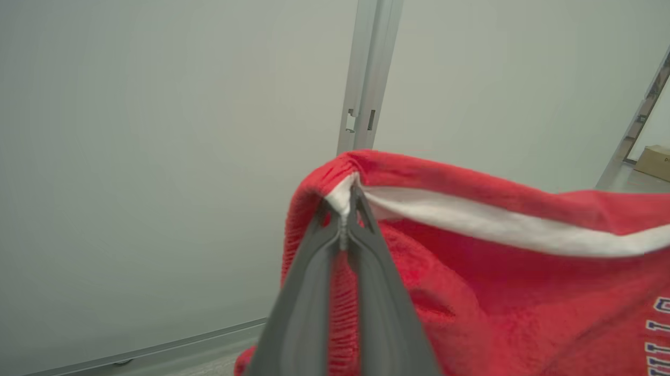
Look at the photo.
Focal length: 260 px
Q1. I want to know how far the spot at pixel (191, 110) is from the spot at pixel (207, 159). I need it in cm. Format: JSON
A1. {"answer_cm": 6.5}

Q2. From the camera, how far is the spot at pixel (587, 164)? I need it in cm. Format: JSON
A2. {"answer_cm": 75.2}

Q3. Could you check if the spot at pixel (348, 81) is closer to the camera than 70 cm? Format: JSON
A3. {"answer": true}

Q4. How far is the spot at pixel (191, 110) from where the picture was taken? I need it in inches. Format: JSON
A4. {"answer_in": 12.6}

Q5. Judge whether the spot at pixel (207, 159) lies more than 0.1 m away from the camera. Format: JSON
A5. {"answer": true}

